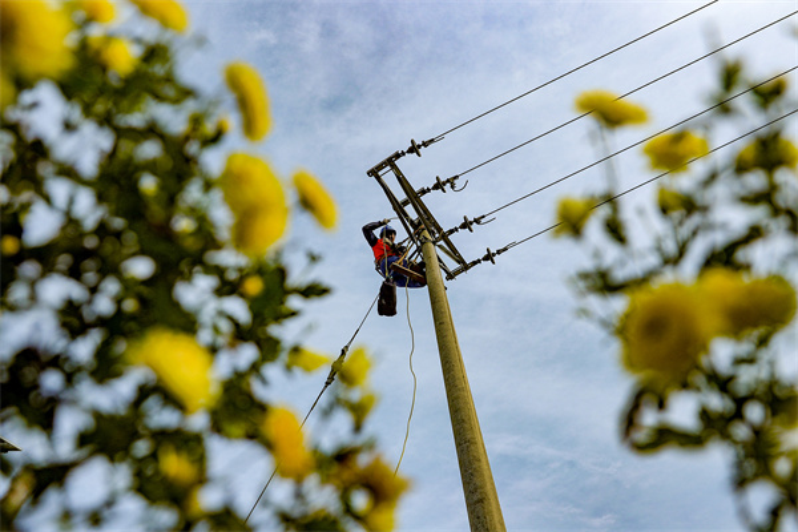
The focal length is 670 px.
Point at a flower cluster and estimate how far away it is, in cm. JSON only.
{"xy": [697, 319], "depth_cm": 32.2}
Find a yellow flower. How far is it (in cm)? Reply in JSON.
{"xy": [254, 204], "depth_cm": 41.5}
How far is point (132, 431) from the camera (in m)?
0.402
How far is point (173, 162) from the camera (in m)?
0.452
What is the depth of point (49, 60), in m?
0.391
